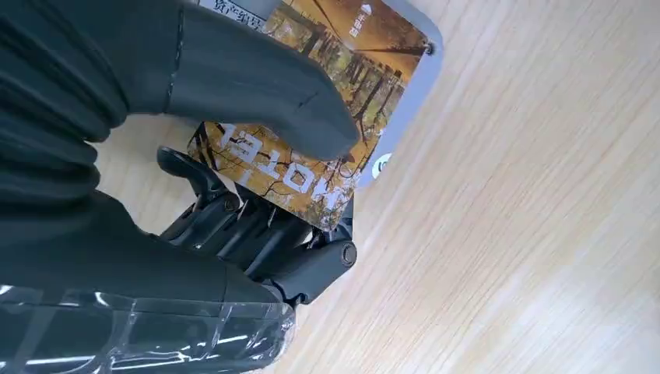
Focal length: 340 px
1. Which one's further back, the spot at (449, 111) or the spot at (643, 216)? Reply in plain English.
In this photo, of the spot at (449, 111) and the spot at (643, 216), the more distant one is the spot at (643, 216).
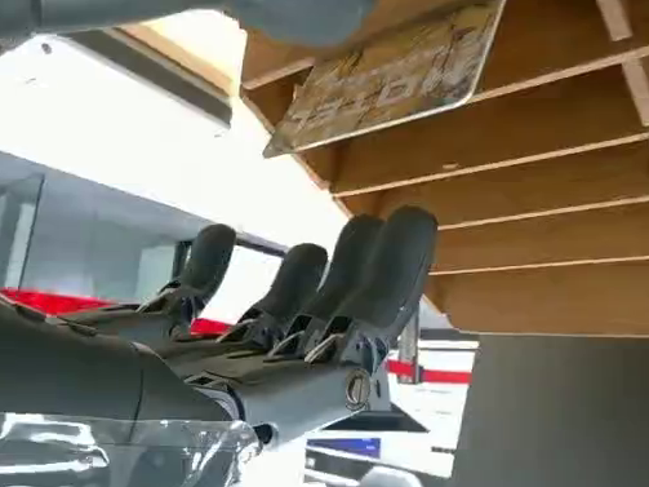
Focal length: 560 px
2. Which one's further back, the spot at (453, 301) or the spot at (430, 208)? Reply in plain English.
In this photo, of the spot at (453, 301) and the spot at (430, 208), the more distant one is the spot at (453, 301).
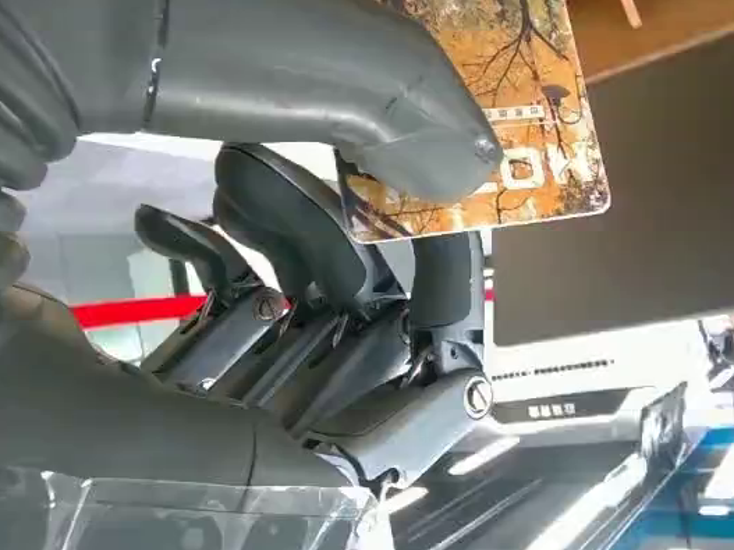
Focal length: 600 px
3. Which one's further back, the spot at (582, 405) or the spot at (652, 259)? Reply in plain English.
In this photo, of the spot at (582, 405) and the spot at (652, 259), the more distant one is the spot at (582, 405).
